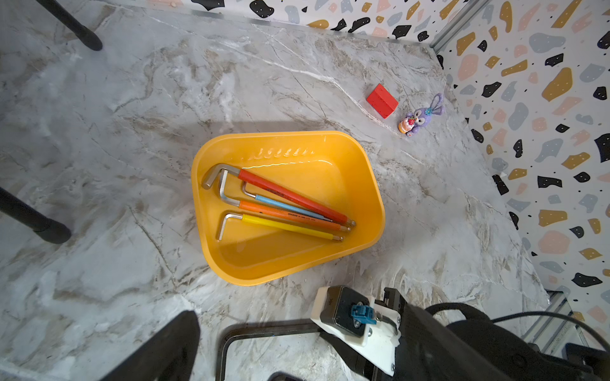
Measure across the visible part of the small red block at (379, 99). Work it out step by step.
True span ≈ 5.7 cm
Edges: (372, 91), (392, 112)
Apparent span = sqrt((392 - 372)^2 + (112 - 91)^2) = 29 px
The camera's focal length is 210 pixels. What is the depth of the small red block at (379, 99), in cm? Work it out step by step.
Depth = focal length * true span / apparent span = 210 * 5.7 / 29 = 41.3 cm
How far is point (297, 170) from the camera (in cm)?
34.0
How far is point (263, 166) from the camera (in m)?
0.320
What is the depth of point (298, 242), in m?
0.311
